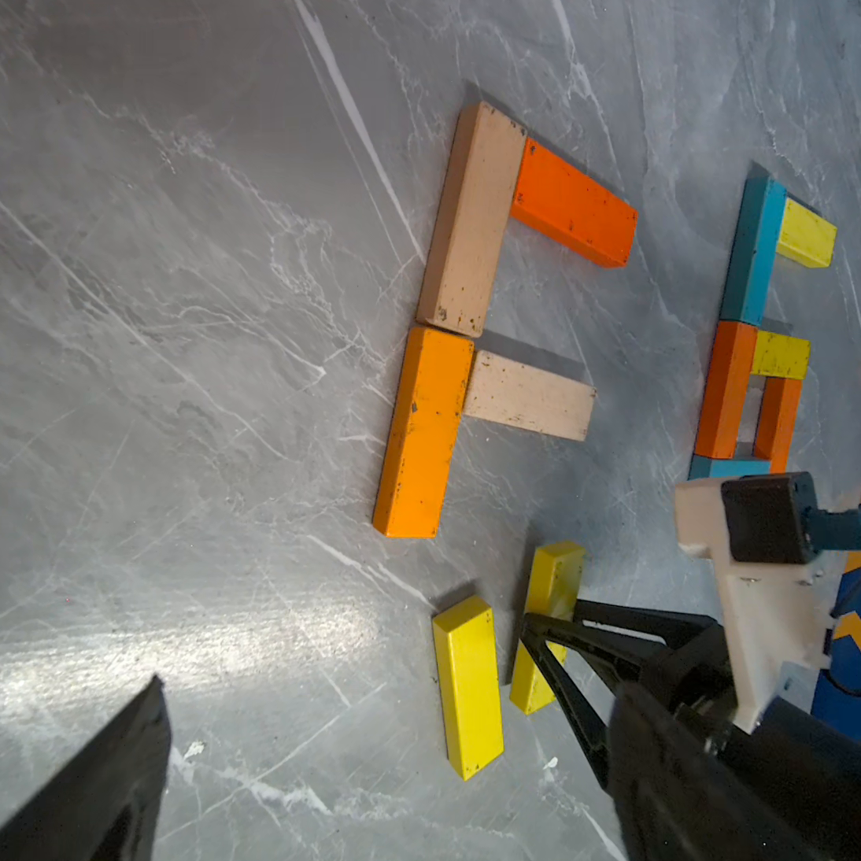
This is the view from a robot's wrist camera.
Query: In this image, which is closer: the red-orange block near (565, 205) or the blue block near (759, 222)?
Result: the red-orange block
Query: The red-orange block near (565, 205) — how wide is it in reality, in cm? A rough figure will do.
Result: around 4 cm
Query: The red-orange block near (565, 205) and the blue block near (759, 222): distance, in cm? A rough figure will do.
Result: around 19 cm
